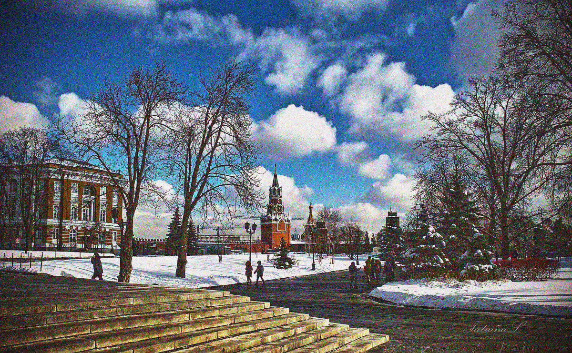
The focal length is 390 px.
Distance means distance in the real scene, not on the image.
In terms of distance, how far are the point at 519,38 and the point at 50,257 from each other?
3936 centimetres

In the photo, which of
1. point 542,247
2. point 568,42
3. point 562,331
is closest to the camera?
point 562,331

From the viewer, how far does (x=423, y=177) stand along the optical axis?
25.9 meters

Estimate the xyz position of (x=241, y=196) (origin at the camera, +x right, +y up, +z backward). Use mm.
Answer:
(-2490, -1092, -21750)

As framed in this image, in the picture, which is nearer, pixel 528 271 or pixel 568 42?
pixel 568 42

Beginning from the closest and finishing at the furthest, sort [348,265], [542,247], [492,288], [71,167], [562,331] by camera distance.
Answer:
[562,331]
[492,288]
[71,167]
[542,247]
[348,265]

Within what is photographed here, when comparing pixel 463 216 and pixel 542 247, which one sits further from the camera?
pixel 542 247

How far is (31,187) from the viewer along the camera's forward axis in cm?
3556

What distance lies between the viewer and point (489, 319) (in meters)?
11.6

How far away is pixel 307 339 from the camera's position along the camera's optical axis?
289 inches

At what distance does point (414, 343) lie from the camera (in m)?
8.34

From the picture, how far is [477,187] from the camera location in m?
24.6

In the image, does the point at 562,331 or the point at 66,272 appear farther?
the point at 66,272

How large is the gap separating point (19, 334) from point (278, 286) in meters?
21.5

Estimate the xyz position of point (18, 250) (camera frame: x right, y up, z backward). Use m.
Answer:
(-27.47, -7.60, -40.03)

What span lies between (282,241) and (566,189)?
36.7m

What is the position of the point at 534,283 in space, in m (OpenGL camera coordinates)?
(11.17, -4.81, -17.53)

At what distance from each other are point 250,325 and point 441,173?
2214cm

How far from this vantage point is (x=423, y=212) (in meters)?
26.0

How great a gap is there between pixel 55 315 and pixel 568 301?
14.3 meters

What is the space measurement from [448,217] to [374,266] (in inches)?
393

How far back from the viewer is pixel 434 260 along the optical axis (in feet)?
75.3

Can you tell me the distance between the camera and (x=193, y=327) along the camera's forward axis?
6.33 m
